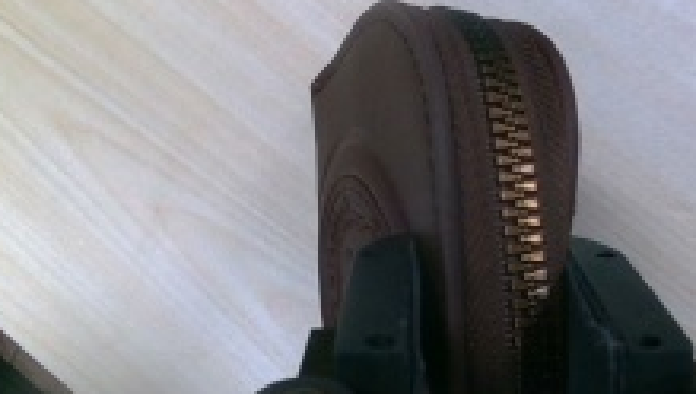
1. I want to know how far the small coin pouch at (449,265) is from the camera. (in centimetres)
9.5 cm
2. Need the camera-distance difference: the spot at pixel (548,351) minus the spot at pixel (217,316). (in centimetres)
-12.6 cm
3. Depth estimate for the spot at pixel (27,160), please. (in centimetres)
23.2 cm
